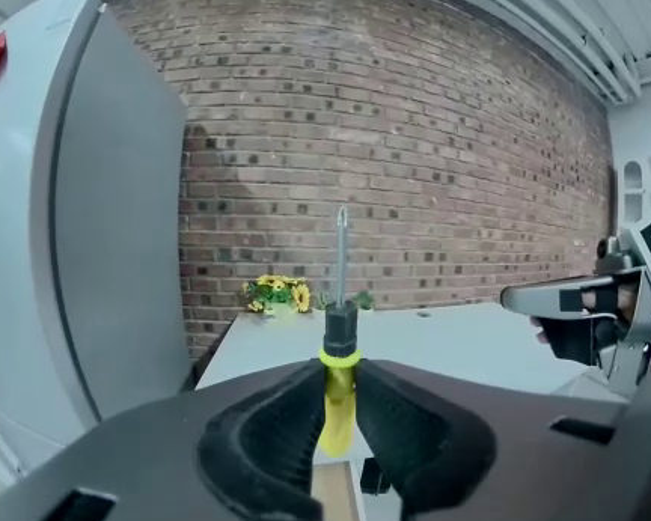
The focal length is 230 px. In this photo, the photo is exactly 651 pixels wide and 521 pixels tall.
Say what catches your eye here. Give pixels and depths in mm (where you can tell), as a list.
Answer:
- screwdriver (336,351): 102 mm
- tall grey cabinet (79,216)

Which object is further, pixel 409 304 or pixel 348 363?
pixel 409 304

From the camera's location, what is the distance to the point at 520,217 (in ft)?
3.168

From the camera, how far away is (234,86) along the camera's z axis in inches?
26.79

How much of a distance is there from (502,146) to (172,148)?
4.634 feet

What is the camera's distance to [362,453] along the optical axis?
0.297m

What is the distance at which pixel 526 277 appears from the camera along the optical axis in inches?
41.08

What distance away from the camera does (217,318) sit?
0.824 m

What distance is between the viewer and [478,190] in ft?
2.939

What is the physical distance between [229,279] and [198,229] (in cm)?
21.5

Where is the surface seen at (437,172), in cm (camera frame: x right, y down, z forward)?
(47.2, -37.1, 85.2)

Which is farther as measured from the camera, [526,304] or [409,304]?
[409,304]

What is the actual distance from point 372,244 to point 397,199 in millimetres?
204

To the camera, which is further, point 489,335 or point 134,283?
point 489,335

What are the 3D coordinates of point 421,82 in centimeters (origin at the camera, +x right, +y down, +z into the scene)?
(40.7, -77.0, 76.9)

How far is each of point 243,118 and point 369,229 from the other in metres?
0.629

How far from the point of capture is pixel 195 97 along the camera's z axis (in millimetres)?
665

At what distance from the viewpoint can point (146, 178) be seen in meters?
0.472
